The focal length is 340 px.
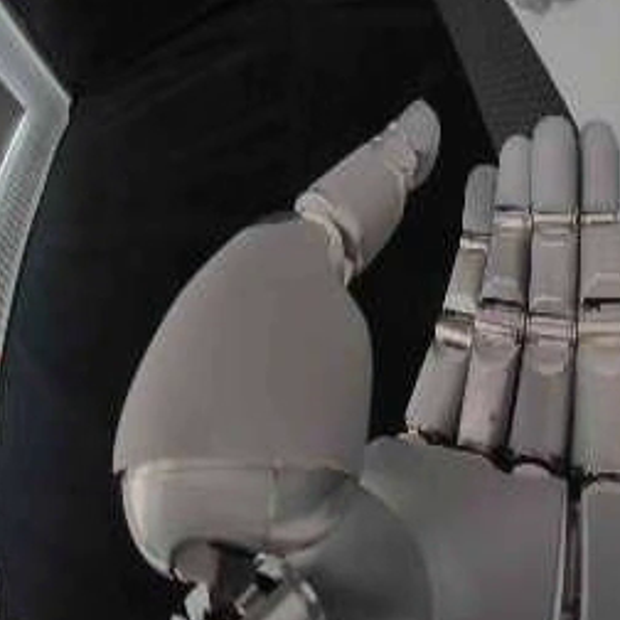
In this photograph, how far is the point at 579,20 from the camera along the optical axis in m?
0.12

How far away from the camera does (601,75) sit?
0.12 m

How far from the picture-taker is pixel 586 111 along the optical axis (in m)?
0.14

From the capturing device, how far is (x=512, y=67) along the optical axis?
0.24 meters

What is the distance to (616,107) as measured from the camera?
11.2cm

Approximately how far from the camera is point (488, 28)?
26.4 centimetres

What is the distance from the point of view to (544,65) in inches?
7.07
